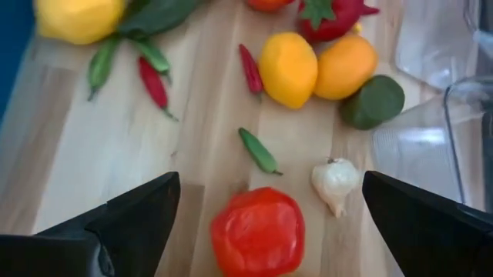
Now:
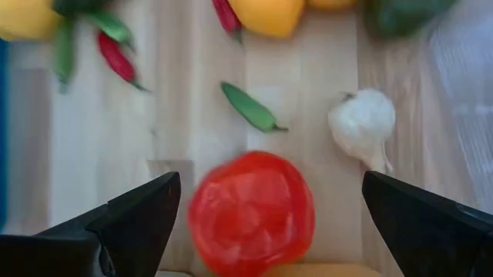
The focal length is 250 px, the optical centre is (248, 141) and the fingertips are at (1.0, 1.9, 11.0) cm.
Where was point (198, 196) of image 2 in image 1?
[223, 217]
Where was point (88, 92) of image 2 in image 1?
[116, 106]
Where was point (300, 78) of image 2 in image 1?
[295, 139]
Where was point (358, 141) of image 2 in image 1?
[334, 191]
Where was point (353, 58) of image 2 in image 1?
[330, 135]
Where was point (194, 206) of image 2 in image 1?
[219, 225]
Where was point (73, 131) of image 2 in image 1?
[90, 137]
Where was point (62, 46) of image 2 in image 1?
[101, 59]
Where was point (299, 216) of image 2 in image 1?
[299, 242]
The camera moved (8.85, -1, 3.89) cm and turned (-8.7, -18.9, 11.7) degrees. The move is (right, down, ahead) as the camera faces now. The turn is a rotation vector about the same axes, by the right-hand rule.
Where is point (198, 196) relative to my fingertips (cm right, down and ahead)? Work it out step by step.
Same point in image 1: (223, 217)
Lens distortion: small
With the camera's turn undone = (223, 217) rotated by (8.7, 18.9, -11.7) degrees = (318, 174)
Parallax in x = 318 − 198 = 120 px
Pixels from centre = 318 − 248 = 70 px
Depth = (focal length × move right − pixels from centre × move ahead) / parallax = (250 × 8.85 − 70 × 3.89) / 120 = (2212.5 − 272.3) / 120 = 1940.2 / 120 = 16.2 cm
Right of the camera = (x − centre x) × depth / focal length = (198 − 248) × 16.2 / 250 = -3.2 cm
Down from the camera = (y − centre y) × depth / focal length = (196 − 141) × 16.2 / 250 = 3.6 cm
Offset = (right, down, depth) − fingertips = (-3.2, 3.6, 16.2) − (1.0, 1.9, 11.0) = (-4.2, 1.7, 5.2) cm
Is that point where the fingertips would close? no
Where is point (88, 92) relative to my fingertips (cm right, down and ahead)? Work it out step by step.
Same point in image 1: (116, 106)
Lens distortion: small
With the camera's turn undone = (116, 106) rotated by (8.7, 18.9, -11.7) degrees = (199, 90)
Parallax in x = 199 − 88 = 111 px
Pixels from centre = 199 − 248 = -49 px
Depth = (focal length × move right − pixels from centre × move ahead) / parallax = (250 × 8.85 − (-49) × 3.89) / 111 = (2212.5 − (-190.61)) / 111 = 2403.11 / 111 = 21.6 cm
Right of the camera ≈ -14.0 cm
Down from the camera ≈ -4.2 cm
Offset = (right, down, depth) − fingertips = (-14.0, -4.2, 21.6) − (1.0, 1.9, 11.0) = (-15.0, -6.1, 10.6) cm
Is that point where the fingertips would close? no
